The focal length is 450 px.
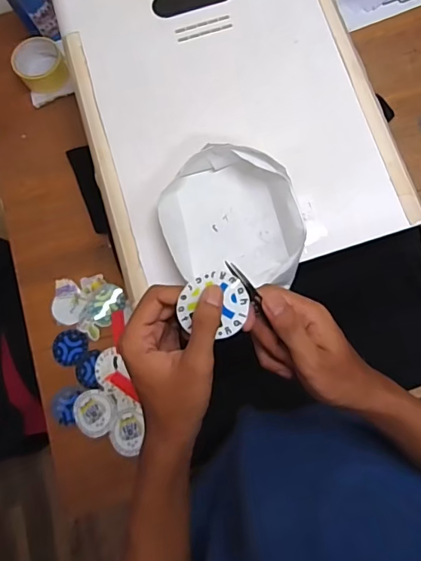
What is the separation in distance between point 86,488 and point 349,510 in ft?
1.575

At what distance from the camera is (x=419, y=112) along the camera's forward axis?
2.435 ft

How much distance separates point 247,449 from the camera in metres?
0.470

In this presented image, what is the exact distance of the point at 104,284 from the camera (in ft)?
2.467

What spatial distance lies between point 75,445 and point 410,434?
52.4 centimetres

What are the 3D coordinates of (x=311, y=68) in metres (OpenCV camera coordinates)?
(0.141, -0.297, 0.590)

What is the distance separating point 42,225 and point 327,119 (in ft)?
1.610

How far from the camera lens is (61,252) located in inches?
29.82

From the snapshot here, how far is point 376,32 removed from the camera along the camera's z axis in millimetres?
758

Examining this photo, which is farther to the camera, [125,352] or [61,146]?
[61,146]

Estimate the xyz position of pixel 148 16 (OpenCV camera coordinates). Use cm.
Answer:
(-9.2, -38.8, 62.3)

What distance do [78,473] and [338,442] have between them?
1.473ft

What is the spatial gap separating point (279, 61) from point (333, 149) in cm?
15.0

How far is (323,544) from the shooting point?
34.6cm

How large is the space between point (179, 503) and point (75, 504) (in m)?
0.405

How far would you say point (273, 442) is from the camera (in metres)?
0.463

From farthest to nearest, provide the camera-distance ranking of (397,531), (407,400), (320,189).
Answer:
(320,189), (407,400), (397,531)

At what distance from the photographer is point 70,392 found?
73.6 centimetres

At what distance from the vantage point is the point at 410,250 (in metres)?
0.651

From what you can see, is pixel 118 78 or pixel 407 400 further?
pixel 118 78

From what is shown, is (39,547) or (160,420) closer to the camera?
(160,420)

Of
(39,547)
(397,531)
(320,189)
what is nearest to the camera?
(397,531)

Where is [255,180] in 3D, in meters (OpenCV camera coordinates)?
(0.059, -0.133, 0.578)
